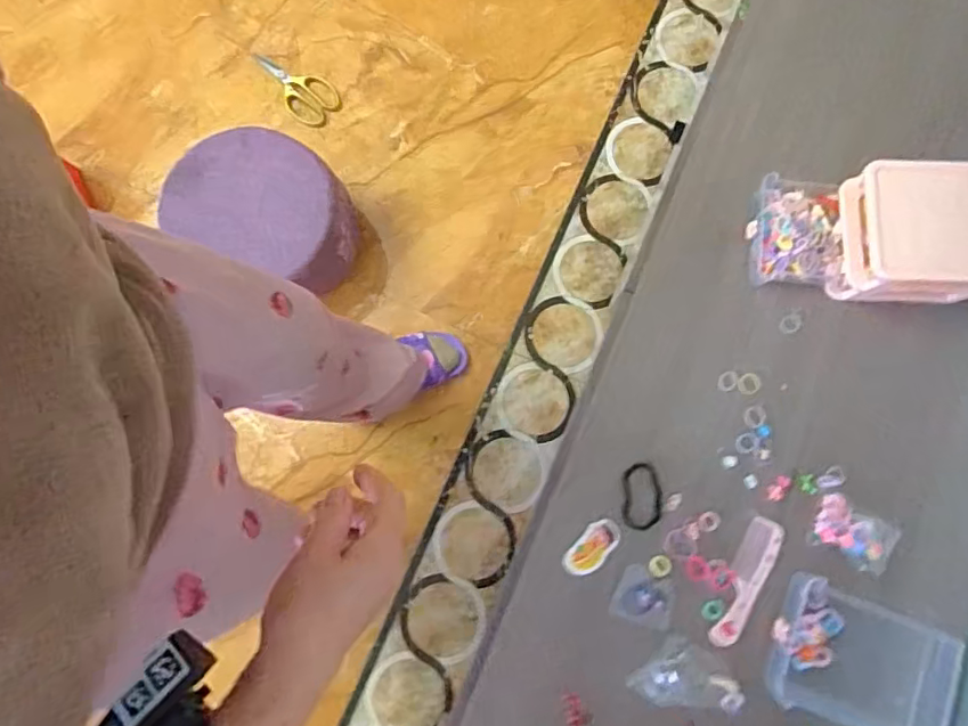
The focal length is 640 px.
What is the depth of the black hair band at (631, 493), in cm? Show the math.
Opposite edges: (642, 461), (642, 531)
Physical size across the line of sight: about 7.7 cm
Apparent size = 531 - 461 = 70 px
Distance = focal length * physical size / apparent size = 640 * 7.7 / 70 = 70.4 cm
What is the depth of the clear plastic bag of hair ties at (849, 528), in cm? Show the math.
Opposite edges: (815, 511), (891, 554)
Physical size across the line of sight: about 9.3 cm
Apparent size = sqrt((891 - 815)^2 + (554 - 511)^2) = 87 px
Distance = focal length * physical size / apparent size = 640 * 9.3 / 87 = 68.4 cm
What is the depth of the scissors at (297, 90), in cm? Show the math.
Opposite edges: (255, 54), (325, 125)
Physical size across the line of sight: about 19.8 cm
Apparent size = sqrt((325 - 255)^2 + (125 - 54)^2) = 100 px
Distance = focal length * physical size / apparent size = 640 * 19.8 / 100 = 126.7 cm
